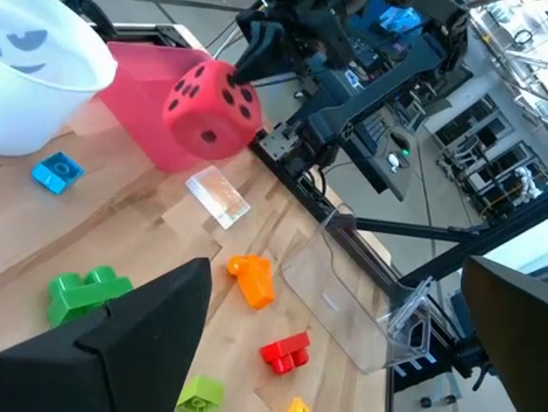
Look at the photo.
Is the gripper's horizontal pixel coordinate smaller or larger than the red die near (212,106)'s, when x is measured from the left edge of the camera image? Larger
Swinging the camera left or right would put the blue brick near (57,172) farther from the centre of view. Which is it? Right
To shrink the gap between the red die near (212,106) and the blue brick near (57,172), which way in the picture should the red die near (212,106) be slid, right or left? Left
